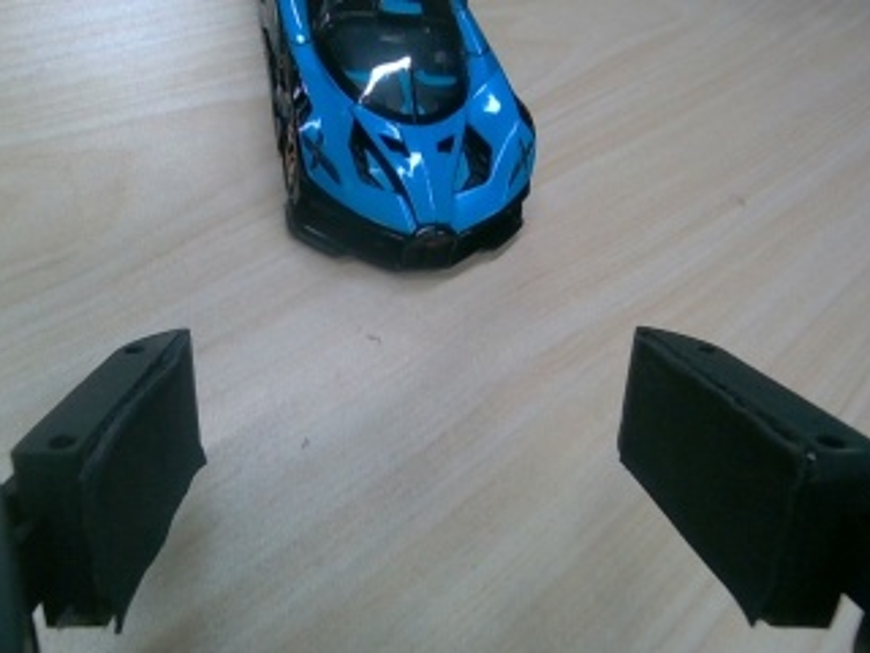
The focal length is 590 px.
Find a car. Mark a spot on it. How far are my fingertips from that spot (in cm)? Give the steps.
Where the fingertips would meet: pixel (401, 366), depth: about 11.4 cm
Car: pixel (403, 126), depth: about 15.2 cm
Ahead = object depth - fingertip depth = 15.2 - 11.4 = 3.8 cm
Right of the fingertips: about 0.4 cm
Down from the fingertips: about -5.9 cm
Distance = sqrt(ahead^2 + right^2 + down^2) = sqrt(3.8^2 + 0.4^2 + (-5.9)^2) = 7.0 cm
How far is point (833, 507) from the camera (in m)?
0.063
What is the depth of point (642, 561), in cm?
13.2
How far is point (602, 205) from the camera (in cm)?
18.7
